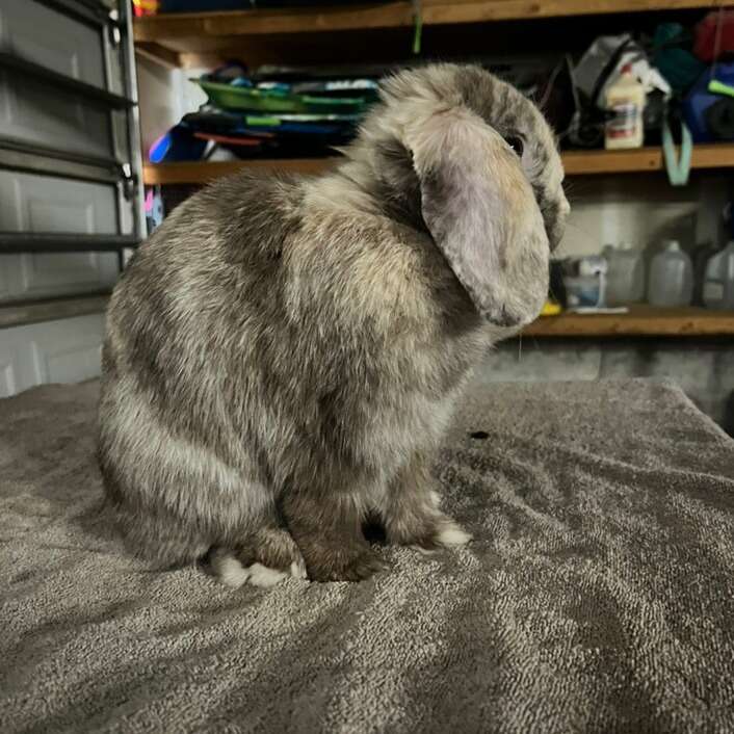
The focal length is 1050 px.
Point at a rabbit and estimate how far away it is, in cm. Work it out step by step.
Pixel: (326, 338)
Endpoints: (148, 558), (522, 97)
Span in pixels = sqrt((522 - 148)^2 + (558 - 97)^2) = 594 px
True span: about 34.0 cm
Depth = focal length * true span / span in pixels = 1050 * 34.0 / 594 = 60.1 cm
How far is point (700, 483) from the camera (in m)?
0.698
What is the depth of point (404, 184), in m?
0.597
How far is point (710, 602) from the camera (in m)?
0.571
